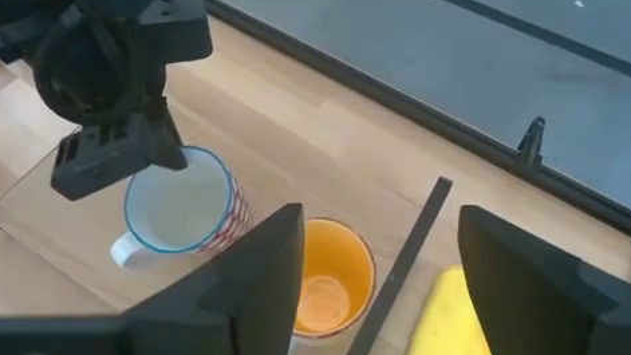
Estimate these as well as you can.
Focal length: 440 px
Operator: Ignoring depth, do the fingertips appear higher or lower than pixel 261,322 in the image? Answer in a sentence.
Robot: In the image, the fingertips appear higher than pixel 261,322.
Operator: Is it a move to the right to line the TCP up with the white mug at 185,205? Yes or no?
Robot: no
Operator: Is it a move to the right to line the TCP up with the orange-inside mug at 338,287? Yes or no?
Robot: no
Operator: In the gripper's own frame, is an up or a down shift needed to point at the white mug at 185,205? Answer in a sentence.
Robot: For pointing at the white mug at 185,205, the required vertical shift in the tool frame is down.
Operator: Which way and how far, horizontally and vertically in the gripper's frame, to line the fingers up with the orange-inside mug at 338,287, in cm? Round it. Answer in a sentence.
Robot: To line the gripper up with the orange-inside mug at 338,287 in its own frame, it should move 2 cm left and 20 cm down.
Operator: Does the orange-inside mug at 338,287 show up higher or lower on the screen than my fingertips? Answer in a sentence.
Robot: The orange-inside mug at 338,287 is lower in the photo.
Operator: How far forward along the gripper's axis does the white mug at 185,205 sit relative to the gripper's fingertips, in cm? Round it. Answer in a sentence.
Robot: In the pointing direction, the distance still to close between the jaws and the white mug at 185,205 is 21 cm.
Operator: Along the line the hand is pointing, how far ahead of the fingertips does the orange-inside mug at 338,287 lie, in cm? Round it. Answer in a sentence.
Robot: Measured along the approach axis, the fingertips are short of the orange-inside mug at 338,287 by 24 cm.
